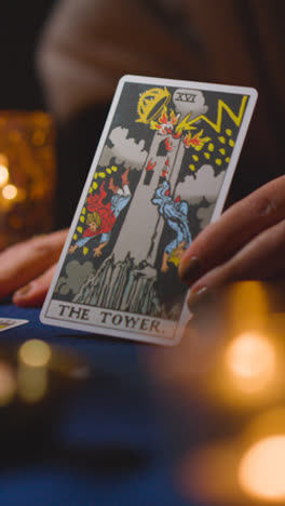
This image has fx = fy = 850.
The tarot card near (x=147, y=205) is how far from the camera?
Maybe 37.3 centimeters.
